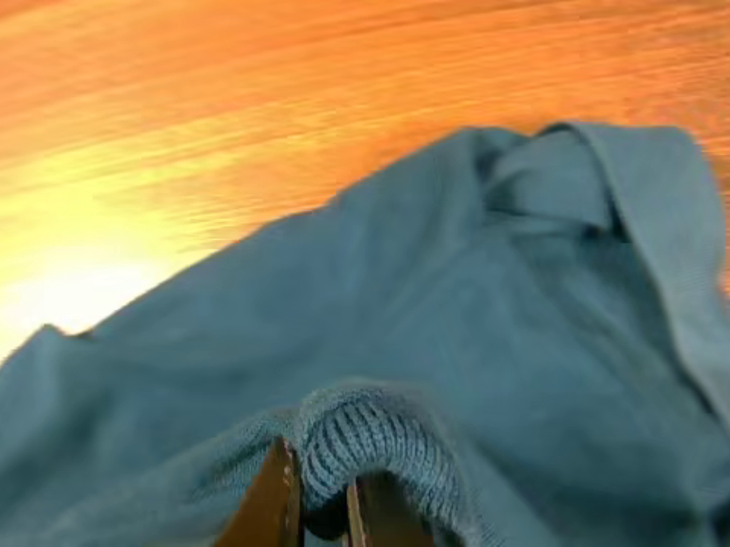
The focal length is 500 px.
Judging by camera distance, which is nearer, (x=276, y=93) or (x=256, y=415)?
(x=256, y=415)

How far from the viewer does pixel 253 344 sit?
0.26m

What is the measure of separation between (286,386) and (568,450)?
0.14 metres

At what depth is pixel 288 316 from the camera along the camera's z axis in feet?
0.86

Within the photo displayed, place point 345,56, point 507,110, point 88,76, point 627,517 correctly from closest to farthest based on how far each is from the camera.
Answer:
point 627,517 → point 507,110 → point 345,56 → point 88,76

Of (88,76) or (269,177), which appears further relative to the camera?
(88,76)

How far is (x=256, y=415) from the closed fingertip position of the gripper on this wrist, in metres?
0.17

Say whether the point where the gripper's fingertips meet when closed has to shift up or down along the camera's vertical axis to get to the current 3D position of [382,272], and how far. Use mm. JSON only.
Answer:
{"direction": "up", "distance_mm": 35}

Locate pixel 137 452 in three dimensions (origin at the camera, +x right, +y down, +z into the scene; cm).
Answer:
(-12.5, 9.8, 26.2)

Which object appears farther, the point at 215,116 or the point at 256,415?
the point at 215,116

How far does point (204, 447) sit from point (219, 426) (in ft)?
0.04

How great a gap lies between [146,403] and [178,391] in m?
0.02

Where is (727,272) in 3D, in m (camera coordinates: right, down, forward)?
(0.170, 0.000, 0.242)

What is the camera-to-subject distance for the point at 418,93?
295 mm

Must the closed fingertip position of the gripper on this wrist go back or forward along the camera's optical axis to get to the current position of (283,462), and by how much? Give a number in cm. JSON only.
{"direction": "back", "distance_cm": 1.9}

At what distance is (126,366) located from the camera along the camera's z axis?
0.27 metres

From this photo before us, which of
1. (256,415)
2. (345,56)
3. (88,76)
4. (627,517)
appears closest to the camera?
(627,517)

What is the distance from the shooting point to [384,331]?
25.4cm

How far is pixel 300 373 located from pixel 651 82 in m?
0.24

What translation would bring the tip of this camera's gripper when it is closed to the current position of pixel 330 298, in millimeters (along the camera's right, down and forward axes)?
(-12, -21, 164)

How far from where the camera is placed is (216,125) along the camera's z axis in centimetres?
31.7

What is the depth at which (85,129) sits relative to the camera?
337mm

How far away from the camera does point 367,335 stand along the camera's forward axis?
25.5 centimetres

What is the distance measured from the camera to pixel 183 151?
0.32 meters

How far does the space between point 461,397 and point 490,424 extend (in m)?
0.02

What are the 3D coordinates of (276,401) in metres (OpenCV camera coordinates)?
(-0.047, 0.067, 0.256)

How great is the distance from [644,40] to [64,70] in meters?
0.39
